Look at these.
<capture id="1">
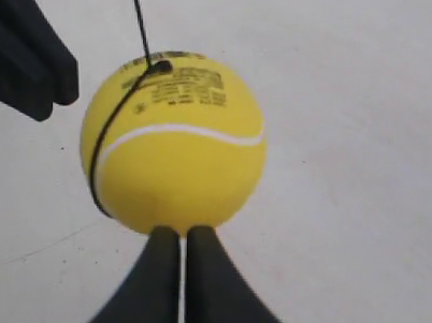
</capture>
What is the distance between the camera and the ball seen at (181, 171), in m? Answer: 0.119 m
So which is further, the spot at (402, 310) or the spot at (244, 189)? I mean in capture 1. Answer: the spot at (402, 310)
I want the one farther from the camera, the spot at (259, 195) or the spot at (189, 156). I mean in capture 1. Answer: the spot at (259, 195)
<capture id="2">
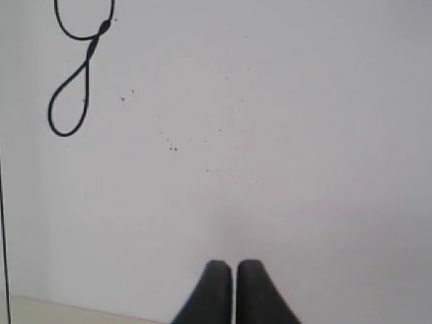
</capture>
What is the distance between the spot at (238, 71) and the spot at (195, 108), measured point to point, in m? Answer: 0.094 m
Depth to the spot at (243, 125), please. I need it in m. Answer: 0.734 m
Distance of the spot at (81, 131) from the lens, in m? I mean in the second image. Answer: 0.880 m
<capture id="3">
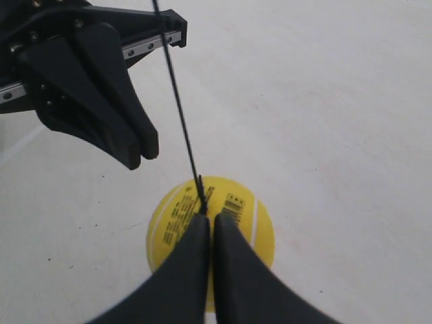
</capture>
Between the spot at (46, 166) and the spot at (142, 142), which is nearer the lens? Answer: the spot at (142, 142)
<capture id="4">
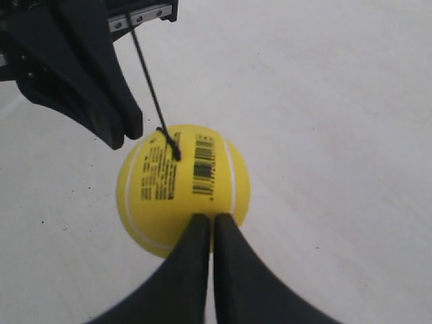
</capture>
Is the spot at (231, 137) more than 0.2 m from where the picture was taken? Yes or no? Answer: yes
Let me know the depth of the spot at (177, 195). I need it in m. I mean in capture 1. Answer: 0.120 m
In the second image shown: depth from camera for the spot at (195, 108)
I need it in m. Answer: 0.767 m
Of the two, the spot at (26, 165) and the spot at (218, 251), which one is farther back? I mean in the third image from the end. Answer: the spot at (26, 165)
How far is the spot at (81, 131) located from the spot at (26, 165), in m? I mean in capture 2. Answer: 0.158 m
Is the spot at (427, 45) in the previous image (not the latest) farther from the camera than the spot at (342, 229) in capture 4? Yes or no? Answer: yes
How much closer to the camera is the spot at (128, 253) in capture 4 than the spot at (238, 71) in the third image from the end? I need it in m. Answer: 0.491 m
